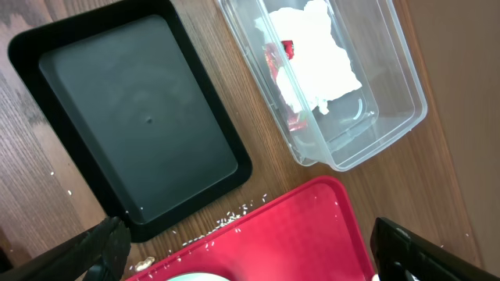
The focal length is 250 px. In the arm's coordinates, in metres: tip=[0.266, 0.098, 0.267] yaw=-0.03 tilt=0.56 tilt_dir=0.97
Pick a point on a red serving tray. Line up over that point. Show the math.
Red serving tray: at (298, 242)
Where the gripper would land: (186, 165)
Offset right in the image ~ 0.181 m
Offset up in the image ~ -0.131 m
Image right, in the arm's axes = (cos(yaw), sin(yaw)) = (cos(-0.03), sin(-0.03)) = (1.000, -0.030)
Image up, in the arm's axes = (-sin(yaw), cos(yaw)) = (0.030, 1.000)
Move = offset right * image right + offset up * image up = 0.181 * (1.000, -0.030) + (-0.131) * (0.030, 1.000) = (0.177, -0.136) m
Goal = tip + move = (0.266, 0.098) + (0.177, -0.136) = (0.443, -0.038) m
Distance to move = sqrt(0.177**2 + (-0.136)**2) = 0.223 m
Already lined up (within 0.02 m)? 0.223 >= 0.02, so no
